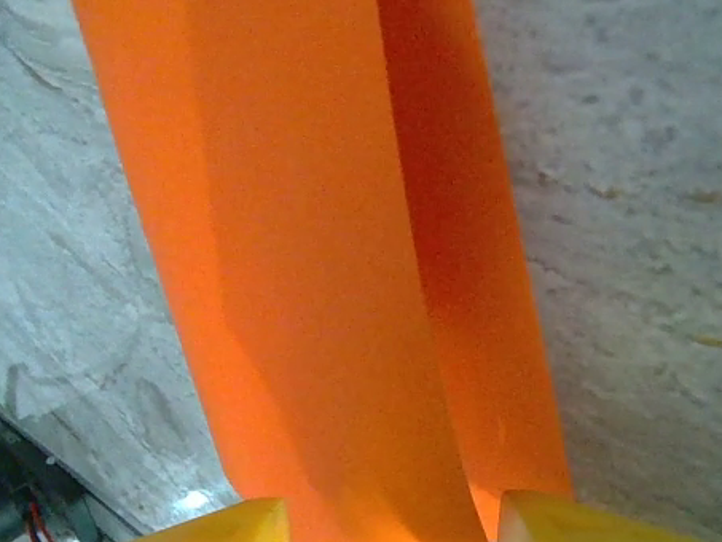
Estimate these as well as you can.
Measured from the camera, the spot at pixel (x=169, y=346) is 17.5 cm away.
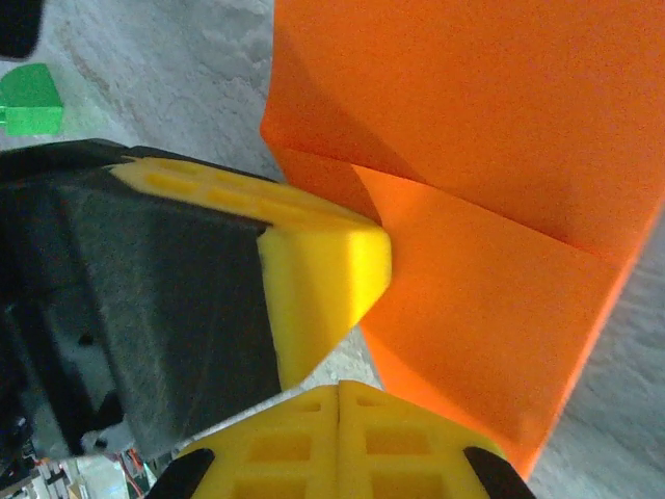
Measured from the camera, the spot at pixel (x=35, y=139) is 32.4 cm away.
